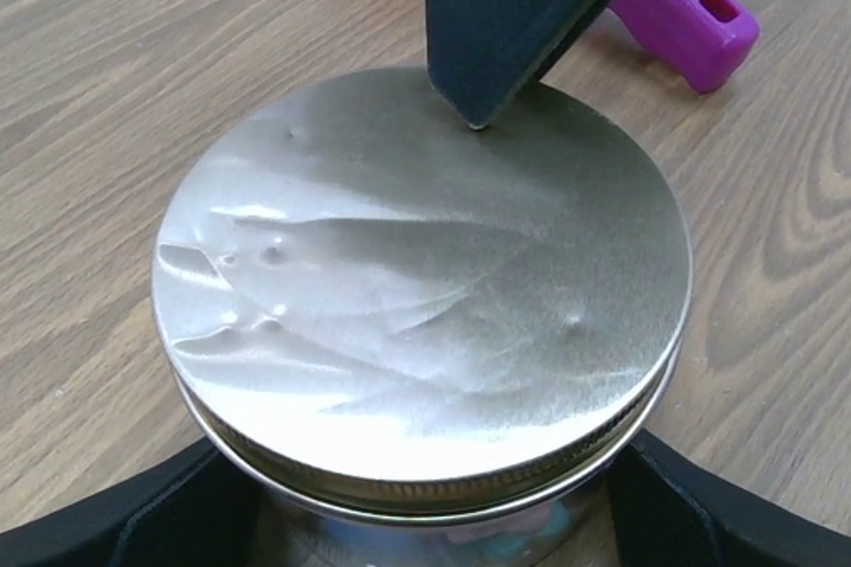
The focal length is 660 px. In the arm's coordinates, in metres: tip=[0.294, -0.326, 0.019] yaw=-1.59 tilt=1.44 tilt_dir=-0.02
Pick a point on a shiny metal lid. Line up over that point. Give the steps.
Shiny metal lid: at (416, 308)
Where the gripper would land: (435, 429)
Error right in the picture ≈ -0.001 m
Error up in the picture ≈ -0.011 m (measured parallel to the ground, though from here the point appears above the landing spot)
Picture right, in the arm's axes = (cos(yaw), sin(yaw)) = (cos(-1.59), sin(-1.59)) = (-0.019, -1.000)
Picture up, in the arm's axes = (-sin(yaw), cos(yaw)) = (1.000, -0.019)
Move = error right × picture right + error up × picture up = -0.001 × (-0.019, -1.000) + (-0.011) × (1.000, -0.019) = (-0.011, 0.001) m
New position = tip + move = (0.294, -0.326) + (-0.011, 0.001) = (0.283, -0.325) m
Length of the move = √((-0.011)² + 0.001²) = 0.011 m
Lined up to begin with (within 0.02 m)? 0.011 < 0.02, so yes
